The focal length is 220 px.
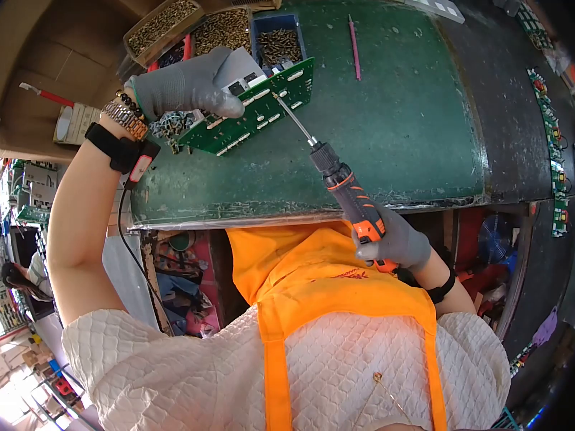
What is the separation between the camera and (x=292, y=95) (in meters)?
0.29

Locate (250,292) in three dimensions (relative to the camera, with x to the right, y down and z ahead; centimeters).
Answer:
(-9.0, 19.4, 52.3)

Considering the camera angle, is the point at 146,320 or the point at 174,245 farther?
the point at 174,245

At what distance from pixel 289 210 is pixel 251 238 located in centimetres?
18.3

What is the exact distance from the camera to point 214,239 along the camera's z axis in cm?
83.5

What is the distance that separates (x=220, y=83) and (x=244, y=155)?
159 mm

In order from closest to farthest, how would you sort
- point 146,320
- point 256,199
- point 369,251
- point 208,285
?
point 369,251 → point 256,199 → point 146,320 → point 208,285

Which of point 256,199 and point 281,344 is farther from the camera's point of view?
point 256,199

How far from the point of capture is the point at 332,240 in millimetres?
500

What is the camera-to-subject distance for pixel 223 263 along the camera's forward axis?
0.87m

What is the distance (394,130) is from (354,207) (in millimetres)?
194

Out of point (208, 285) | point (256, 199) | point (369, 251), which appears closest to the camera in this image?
point (369, 251)

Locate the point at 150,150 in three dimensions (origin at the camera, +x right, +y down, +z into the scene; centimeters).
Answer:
(-17.2, -8.2, 23.1)

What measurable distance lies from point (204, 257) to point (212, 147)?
614 mm

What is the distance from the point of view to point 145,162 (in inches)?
9.11

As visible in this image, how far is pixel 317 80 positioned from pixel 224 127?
8.35 inches

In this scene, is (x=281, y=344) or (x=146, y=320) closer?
(x=281, y=344)

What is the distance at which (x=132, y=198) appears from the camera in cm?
40.7

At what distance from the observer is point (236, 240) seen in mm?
533

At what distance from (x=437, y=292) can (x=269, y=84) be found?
0.40 metres

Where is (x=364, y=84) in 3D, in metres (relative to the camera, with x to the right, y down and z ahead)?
(0.153, -0.247, 0.349)

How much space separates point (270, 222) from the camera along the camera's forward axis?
1.292 ft

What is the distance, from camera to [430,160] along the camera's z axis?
0.35m
